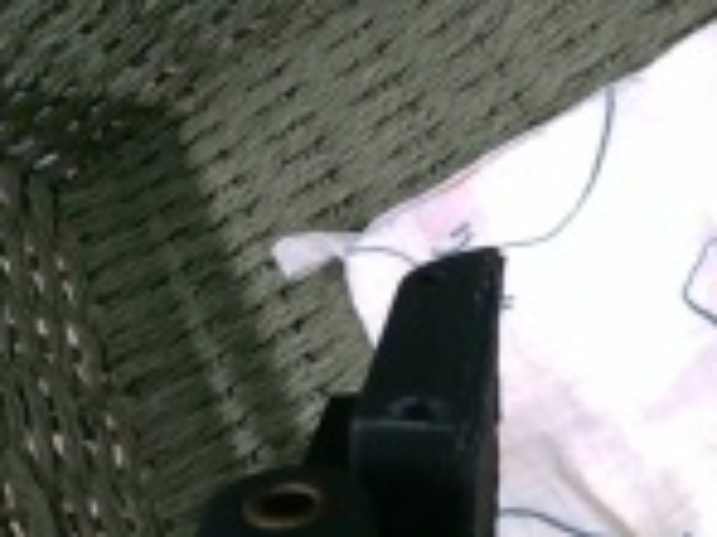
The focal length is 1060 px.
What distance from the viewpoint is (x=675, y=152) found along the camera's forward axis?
0.232 metres

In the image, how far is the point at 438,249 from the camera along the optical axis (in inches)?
9.80

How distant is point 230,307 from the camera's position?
11.70 inches

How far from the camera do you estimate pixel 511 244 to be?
24.4 centimetres

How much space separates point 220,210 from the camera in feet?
1.005

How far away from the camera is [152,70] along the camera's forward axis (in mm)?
305

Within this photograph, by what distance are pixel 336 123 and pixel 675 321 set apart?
0.383 feet

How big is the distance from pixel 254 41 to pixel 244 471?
0.400 feet

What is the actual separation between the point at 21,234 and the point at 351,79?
0.326 feet

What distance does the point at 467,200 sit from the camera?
0.249m

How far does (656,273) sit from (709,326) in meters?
0.017

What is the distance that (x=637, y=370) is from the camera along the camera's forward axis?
22.5cm

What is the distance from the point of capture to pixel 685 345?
0.220m

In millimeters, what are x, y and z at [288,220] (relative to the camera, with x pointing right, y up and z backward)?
(-18, 13, -296)

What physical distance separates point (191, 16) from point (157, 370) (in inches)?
3.83

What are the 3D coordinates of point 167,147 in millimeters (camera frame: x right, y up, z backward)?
(-54, 36, -321)

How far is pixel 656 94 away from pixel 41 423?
0.166 metres

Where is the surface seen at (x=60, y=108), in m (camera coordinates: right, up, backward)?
(-0.080, 0.044, -0.305)
